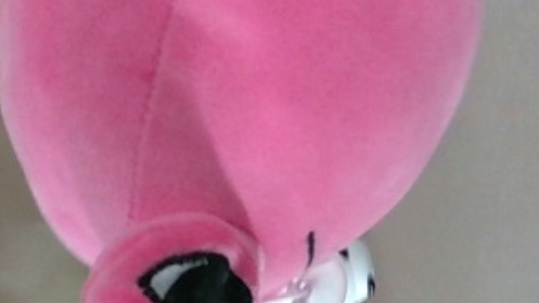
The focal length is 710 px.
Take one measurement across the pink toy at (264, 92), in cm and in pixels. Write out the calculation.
Real size ~ 12.9 cm
Endpoints: (24, 168), (477, 26)
Size in pixels = sqrt((477 - 24)**2 + (168 - 26)**2) = 475 px
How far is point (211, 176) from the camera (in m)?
0.156
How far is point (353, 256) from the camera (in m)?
0.646
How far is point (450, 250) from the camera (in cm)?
74.2
